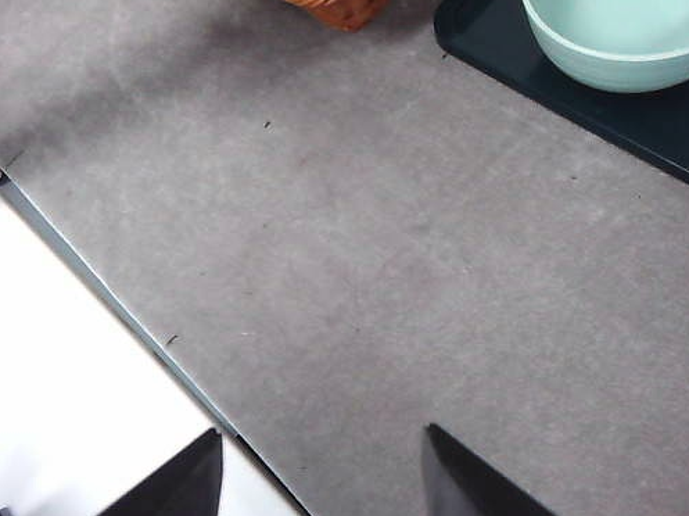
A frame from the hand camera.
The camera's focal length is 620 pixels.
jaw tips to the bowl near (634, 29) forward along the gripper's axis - 287 millimeters.
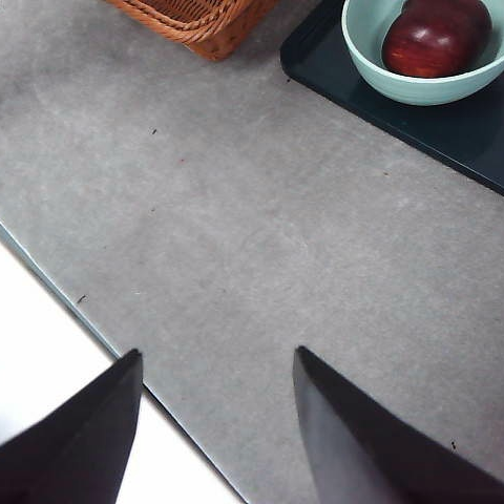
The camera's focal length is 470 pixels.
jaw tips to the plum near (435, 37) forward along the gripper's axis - 233 millimeters.
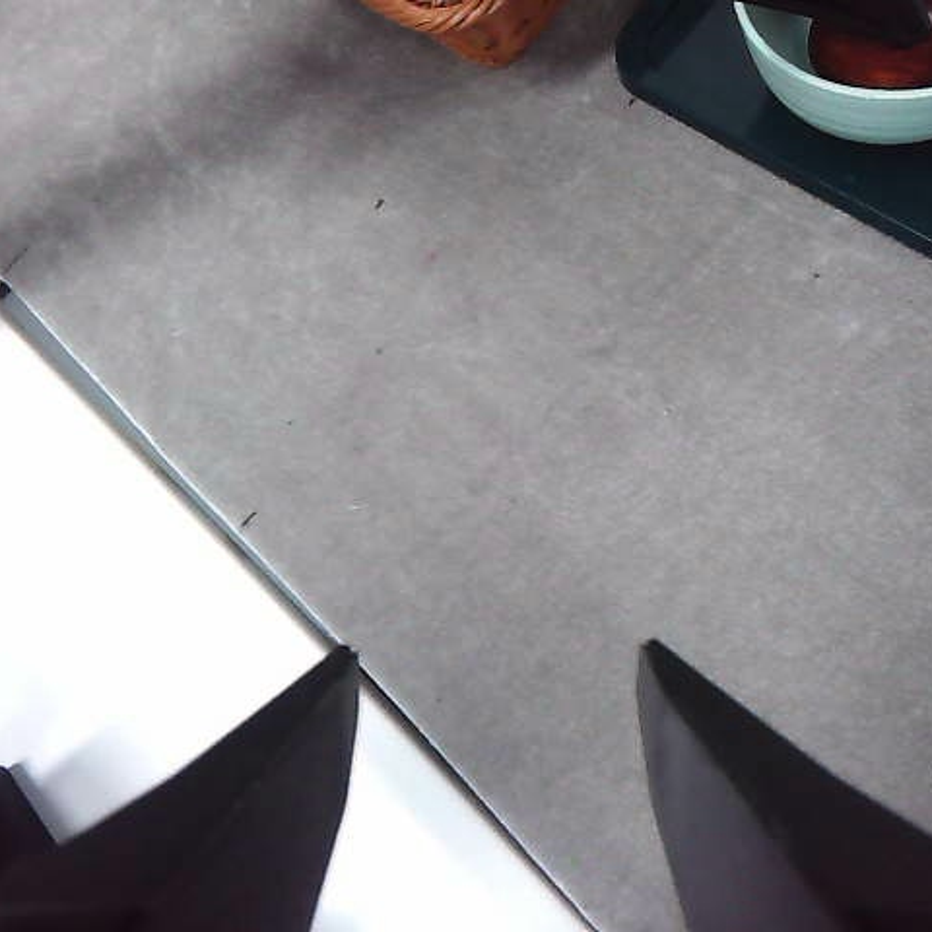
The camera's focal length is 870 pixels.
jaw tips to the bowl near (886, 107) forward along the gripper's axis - 207 millimeters.
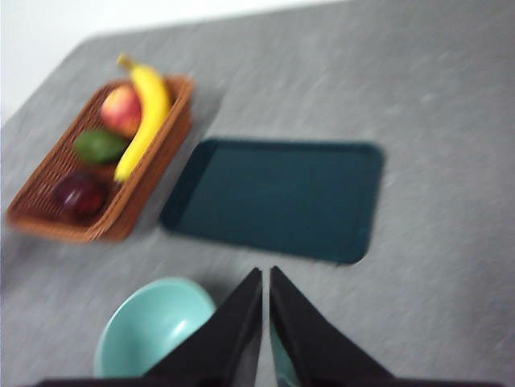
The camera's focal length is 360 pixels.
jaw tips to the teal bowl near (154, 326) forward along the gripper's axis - 200 millimeters.
